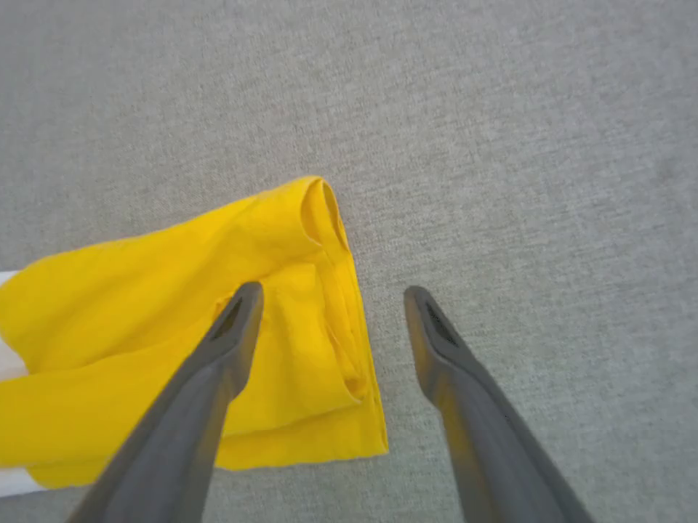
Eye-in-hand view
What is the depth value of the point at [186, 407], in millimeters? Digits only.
63
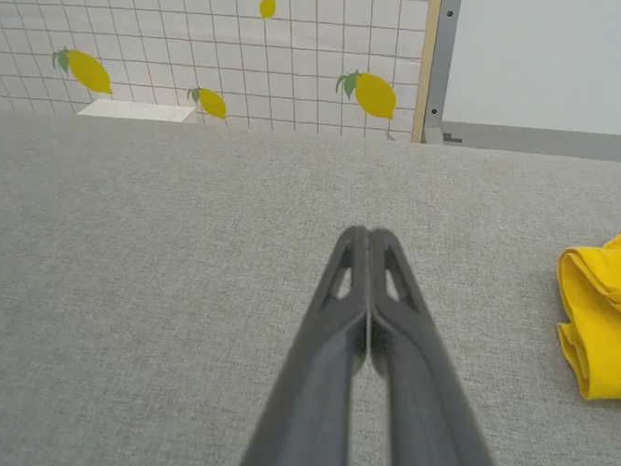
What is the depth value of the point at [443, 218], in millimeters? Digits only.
300
